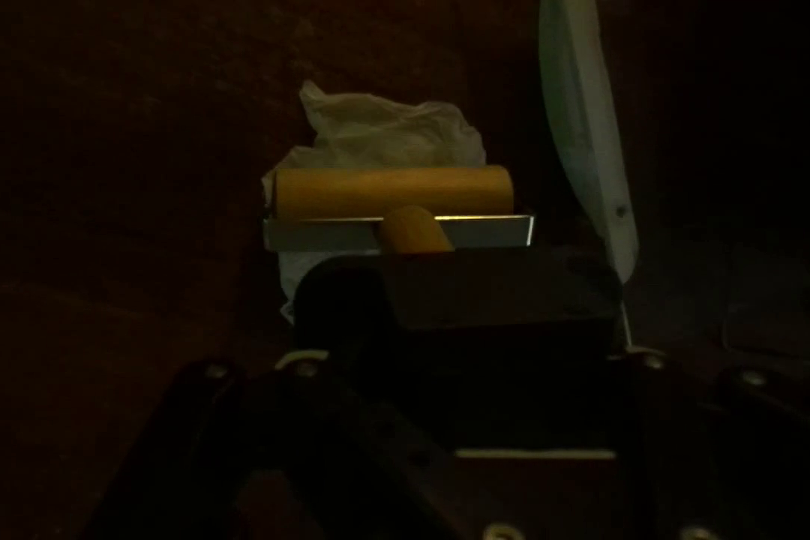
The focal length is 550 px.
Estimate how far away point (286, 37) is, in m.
0.275
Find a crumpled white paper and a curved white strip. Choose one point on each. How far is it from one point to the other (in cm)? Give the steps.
Crumpled white paper: at (396, 135), depth ≈ 27.6 cm
Curved white strip: at (584, 135), depth ≈ 27.9 cm
Gap across the image ≈ 9.5 cm
Depth gap = 27.9 - 27.6 = 0.3 cm
Straight-line distance = √(gap across the image² + depth gap²) = √(9.5² + 0.3²) = 9.5 cm
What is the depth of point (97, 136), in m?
0.269
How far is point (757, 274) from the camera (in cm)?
32.5
